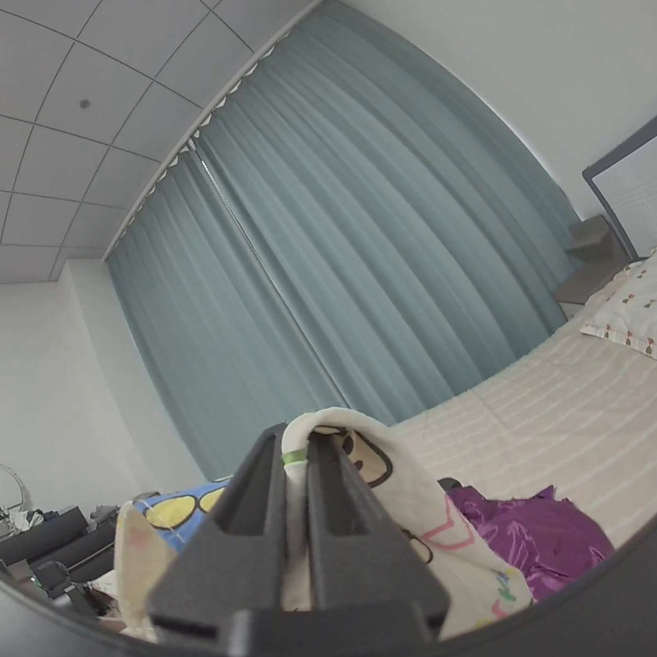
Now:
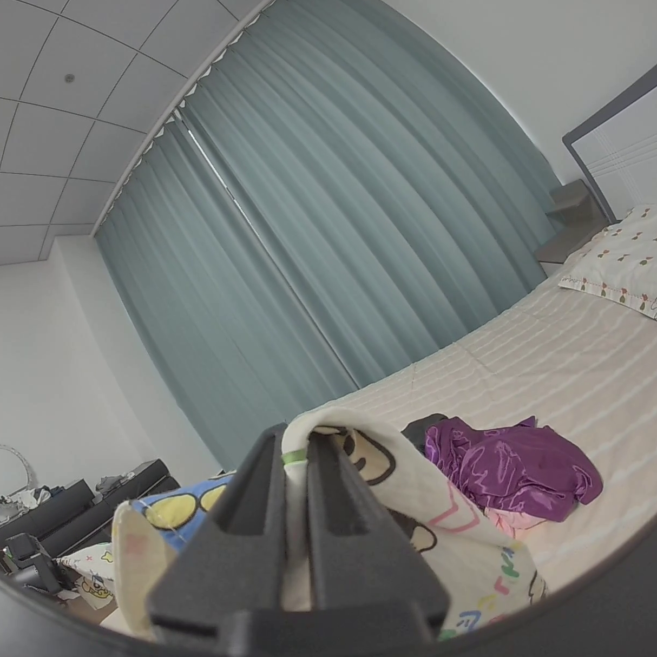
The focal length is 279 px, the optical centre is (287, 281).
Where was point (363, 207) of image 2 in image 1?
[376, 244]
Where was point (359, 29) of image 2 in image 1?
[373, 62]
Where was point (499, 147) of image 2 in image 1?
[517, 182]
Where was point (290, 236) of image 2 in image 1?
[301, 272]
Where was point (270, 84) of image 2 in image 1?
[283, 117]
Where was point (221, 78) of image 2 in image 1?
[235, 110]
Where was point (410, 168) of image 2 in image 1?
[425, 205]
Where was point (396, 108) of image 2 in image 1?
[410, 143]
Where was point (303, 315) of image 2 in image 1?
[311, 354]
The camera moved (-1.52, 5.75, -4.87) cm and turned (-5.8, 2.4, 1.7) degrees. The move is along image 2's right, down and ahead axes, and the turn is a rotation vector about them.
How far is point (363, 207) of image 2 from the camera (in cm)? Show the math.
In image 1: (376, 244)
Lens distortion: small
Without the rotation = (376, 244) rotated by (5.8, -2.4, -1.7) degrees = (363, 213)
Disparity in y = 213 - 207 = 6 px, too small to triangulate
Depth ≈ 153.7 cm
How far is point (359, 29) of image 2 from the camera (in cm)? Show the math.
In image 1: (373, 62)
Lens distortion: too large to triangulate
Depth ≈ 136.1 cm
